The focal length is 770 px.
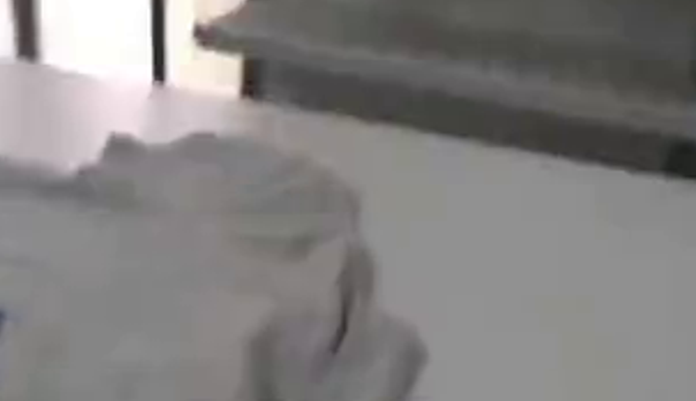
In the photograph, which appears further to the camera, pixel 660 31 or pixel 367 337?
pixel 660 31

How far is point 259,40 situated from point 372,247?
2.831ft

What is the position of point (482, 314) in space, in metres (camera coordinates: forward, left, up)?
(0.445, -0.081, -0.068)

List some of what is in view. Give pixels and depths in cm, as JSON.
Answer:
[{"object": "T-shirt", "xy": [19, 316], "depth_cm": 38.3}]

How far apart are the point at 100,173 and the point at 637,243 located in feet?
1.295

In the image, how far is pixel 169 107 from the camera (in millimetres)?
733

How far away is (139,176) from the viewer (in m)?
0.562

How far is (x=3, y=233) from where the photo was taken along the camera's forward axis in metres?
0.477

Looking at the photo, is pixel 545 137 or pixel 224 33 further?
pixel 545 137

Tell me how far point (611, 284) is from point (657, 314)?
4.0cm

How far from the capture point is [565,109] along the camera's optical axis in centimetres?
123.1

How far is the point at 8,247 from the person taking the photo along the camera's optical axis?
1.508ft

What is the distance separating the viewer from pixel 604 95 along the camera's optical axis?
4.048 ft

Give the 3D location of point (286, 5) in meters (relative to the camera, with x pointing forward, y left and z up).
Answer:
(1.531, 0.112, 0.367)

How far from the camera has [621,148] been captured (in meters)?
1.582

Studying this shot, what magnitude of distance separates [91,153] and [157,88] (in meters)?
0.186

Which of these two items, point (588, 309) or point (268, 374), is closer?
point (268, 374)

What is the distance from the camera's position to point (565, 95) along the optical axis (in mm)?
1219
